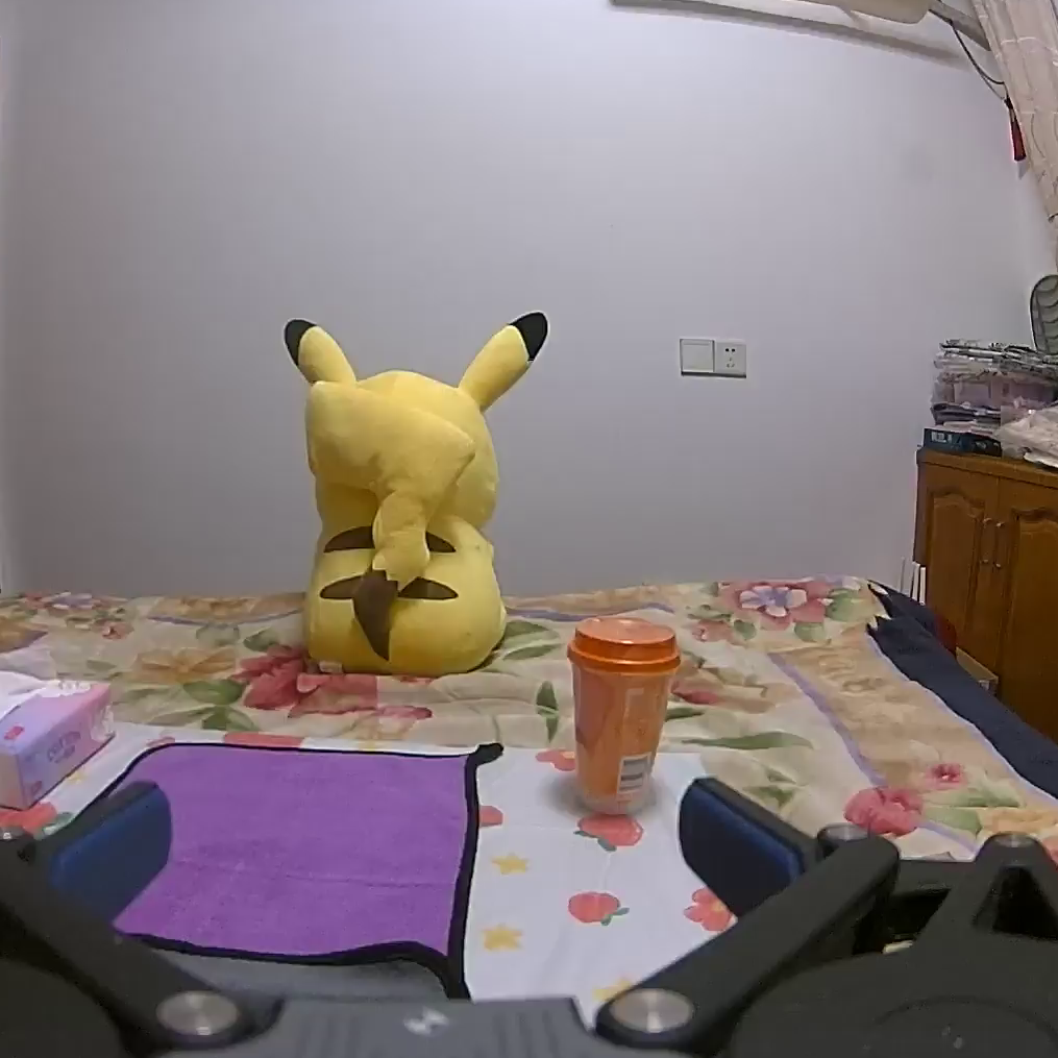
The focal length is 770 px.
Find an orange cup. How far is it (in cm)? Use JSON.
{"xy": [624, 662], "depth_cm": 51.3}
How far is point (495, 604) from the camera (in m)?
0.949
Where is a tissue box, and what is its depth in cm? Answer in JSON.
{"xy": [10, 761], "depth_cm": 52.3}
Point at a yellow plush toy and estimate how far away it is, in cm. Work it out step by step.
Position in the image: (404, 592)
Edges: (417, 373), (428, 674)
Size in the image = sqrt((428 - 417)^2 + (674 - 373)^2) = 301 px
Real size ≈ 35.8 cm
Distance = focal length * real size / size in the image = 770 * 35.8 / 301 = 91.6 cm
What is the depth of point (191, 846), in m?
0.494
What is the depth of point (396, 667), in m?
0.877
